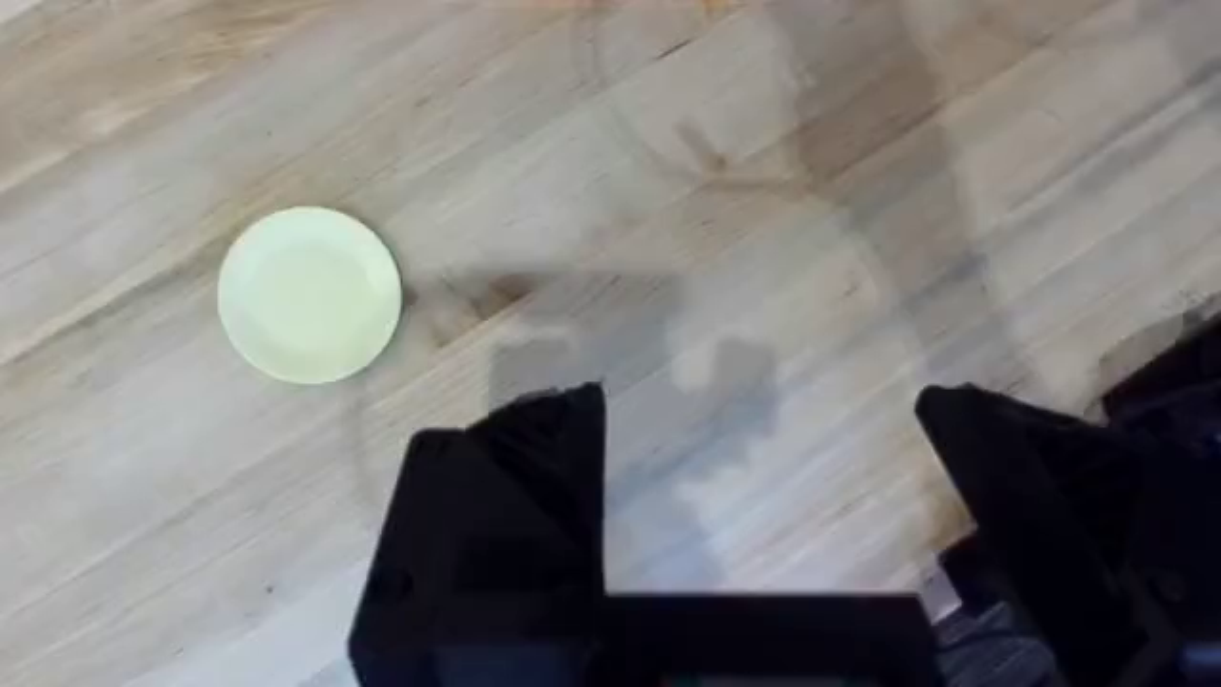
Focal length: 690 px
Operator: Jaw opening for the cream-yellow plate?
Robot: 117 mm.
